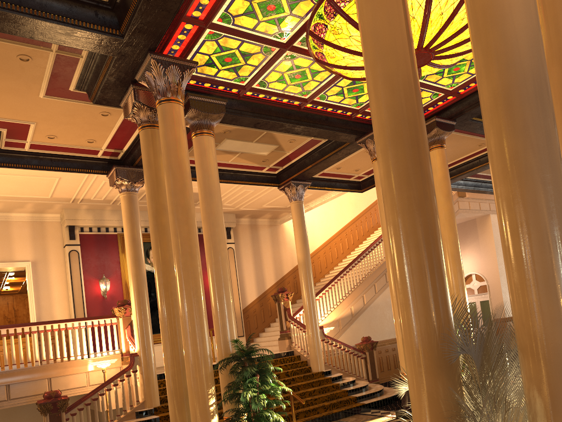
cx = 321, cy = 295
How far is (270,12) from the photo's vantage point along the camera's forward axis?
615 cm

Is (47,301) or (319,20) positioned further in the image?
(47,301)

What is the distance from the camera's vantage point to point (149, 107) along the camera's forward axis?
273 inches

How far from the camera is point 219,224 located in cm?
748

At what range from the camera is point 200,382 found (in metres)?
6.14

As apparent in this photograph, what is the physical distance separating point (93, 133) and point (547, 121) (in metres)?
8.61

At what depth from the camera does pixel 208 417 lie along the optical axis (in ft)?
20.1

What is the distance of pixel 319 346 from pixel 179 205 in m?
6.74

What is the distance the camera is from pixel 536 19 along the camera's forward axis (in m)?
2.46

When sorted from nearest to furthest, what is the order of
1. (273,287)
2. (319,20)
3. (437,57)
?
(319,20) < (437,57) < (273,287)

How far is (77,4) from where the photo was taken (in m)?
5.46

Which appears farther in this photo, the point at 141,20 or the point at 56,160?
the point at 56,160

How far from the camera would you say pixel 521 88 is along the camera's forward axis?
7.89 feet

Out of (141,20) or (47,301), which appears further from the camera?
(47,301)

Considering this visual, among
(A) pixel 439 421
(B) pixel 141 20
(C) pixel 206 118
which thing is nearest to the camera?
(A) pixel 439 421

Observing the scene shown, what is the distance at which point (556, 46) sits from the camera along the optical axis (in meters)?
3.02

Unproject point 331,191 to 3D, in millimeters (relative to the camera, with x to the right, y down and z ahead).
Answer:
(375, -3347, 15281)

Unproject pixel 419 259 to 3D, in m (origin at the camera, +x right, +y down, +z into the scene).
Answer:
(0.63, -0.23, 3.02)

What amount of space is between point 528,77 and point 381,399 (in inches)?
375

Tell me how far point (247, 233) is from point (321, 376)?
731 centimetres

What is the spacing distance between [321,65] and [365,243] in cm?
1298

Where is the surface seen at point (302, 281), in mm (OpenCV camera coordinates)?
(-416, -375, 12339)

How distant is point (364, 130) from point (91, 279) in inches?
352
